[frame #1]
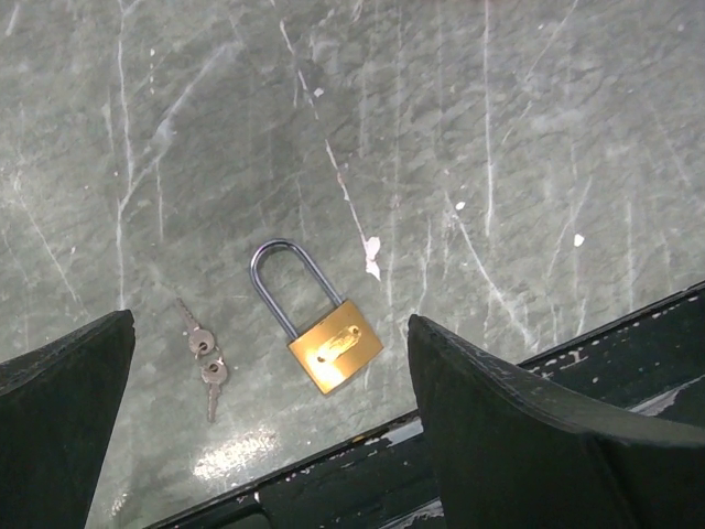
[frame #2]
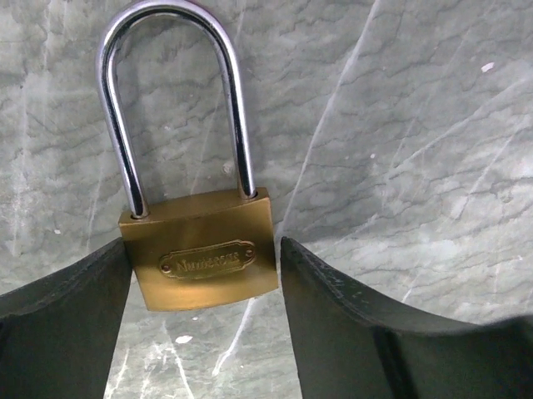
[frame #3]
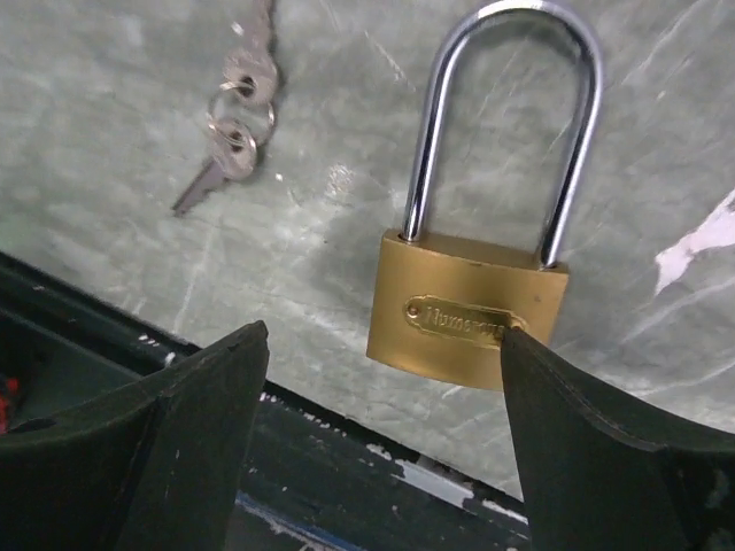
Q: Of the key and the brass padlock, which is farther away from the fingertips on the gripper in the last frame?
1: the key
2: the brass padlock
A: 1
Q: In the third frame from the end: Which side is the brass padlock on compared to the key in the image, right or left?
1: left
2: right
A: 2
